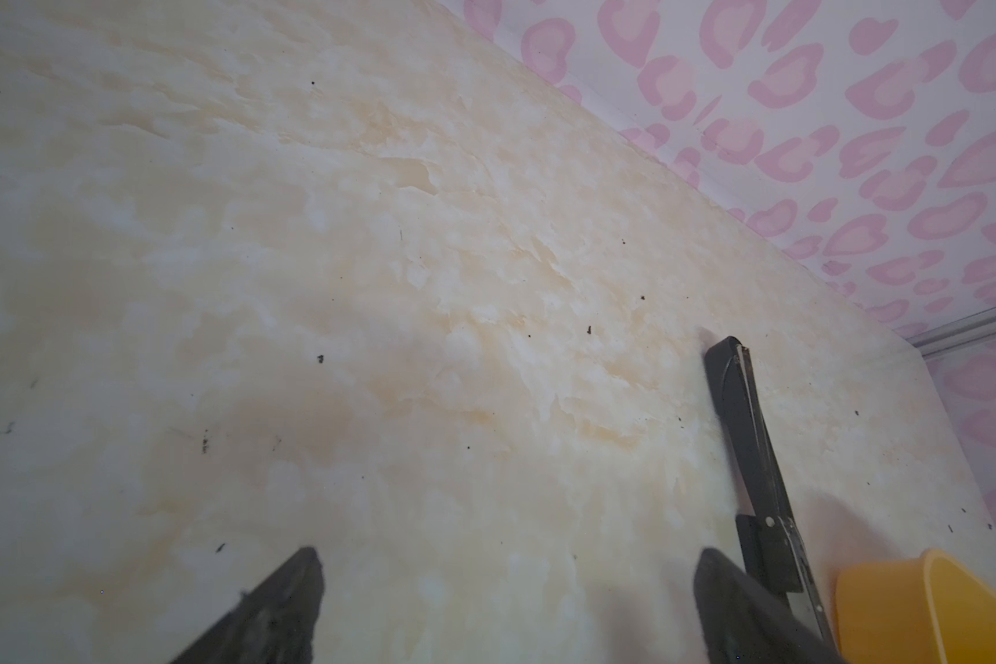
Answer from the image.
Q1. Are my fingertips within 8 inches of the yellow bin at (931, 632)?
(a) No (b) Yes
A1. a

